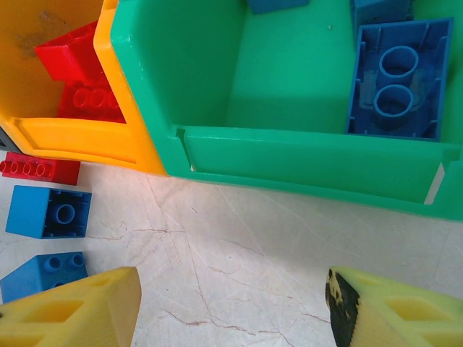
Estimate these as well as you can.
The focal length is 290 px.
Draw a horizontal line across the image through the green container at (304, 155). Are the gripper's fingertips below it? yes
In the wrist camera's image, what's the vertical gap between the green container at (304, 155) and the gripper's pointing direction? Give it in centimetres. up 3.4 centimeters
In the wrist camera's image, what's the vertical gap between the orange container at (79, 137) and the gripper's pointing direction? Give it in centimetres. up 2.3 centimeters
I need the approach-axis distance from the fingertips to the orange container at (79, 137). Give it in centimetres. roughly 7.7 centimeters
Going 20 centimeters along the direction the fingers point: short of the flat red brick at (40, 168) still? no
